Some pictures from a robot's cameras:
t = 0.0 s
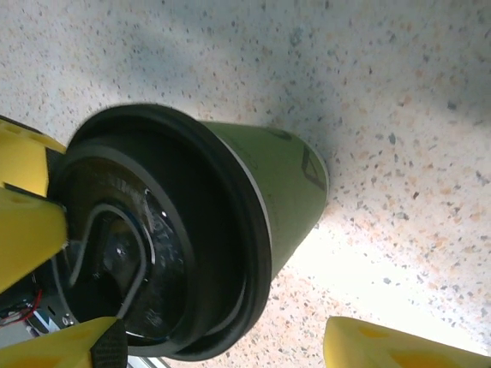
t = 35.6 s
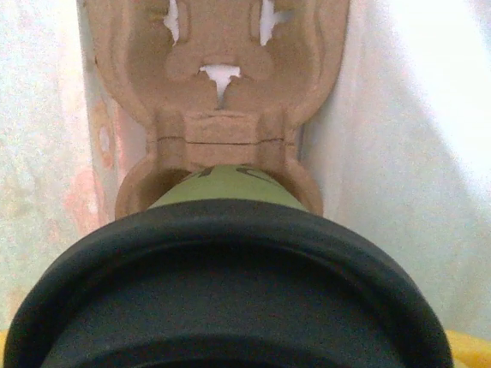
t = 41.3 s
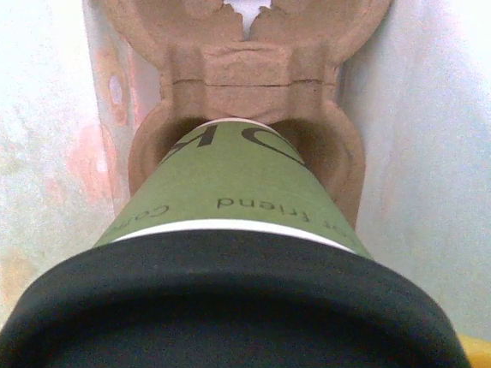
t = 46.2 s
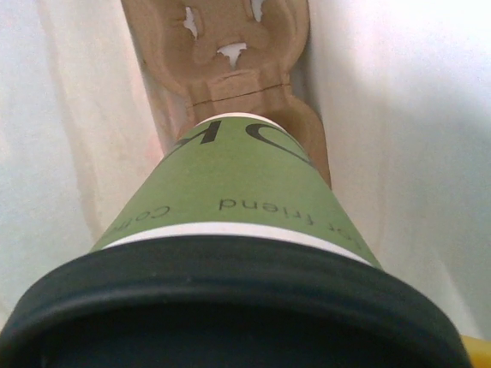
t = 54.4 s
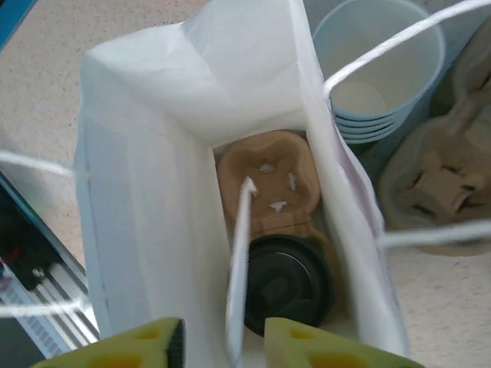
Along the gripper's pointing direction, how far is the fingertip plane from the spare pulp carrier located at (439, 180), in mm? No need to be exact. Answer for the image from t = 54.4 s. Around 222 millimetres to go.
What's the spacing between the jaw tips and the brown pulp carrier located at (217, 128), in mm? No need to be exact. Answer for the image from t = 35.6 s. About 89 millimetres straight-line.
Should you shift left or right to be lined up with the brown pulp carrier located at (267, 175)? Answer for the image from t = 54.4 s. That's right.
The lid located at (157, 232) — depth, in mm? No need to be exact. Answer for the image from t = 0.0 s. Approximately 92 millimetres.
